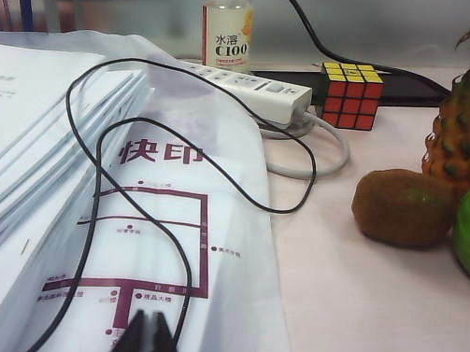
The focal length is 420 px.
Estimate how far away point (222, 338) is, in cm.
24.1
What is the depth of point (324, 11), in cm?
63.4
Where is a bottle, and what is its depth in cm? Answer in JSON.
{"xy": [227, 11], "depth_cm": 52.4}
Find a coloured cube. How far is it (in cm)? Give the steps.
Position in the image: (349, 89)
Endpoints: (346, 128), (352, 64)
Size in pixels = √((352 - 346)² + (128 - 64)²) = 64 px
Real size ≈ 7.6 cm
Distance = focal length × real size / size in pixels = 420 × 7.6 / 64 = 49.9 cm
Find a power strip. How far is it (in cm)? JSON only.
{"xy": [275, 100], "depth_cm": 45.1}
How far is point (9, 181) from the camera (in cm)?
25.7
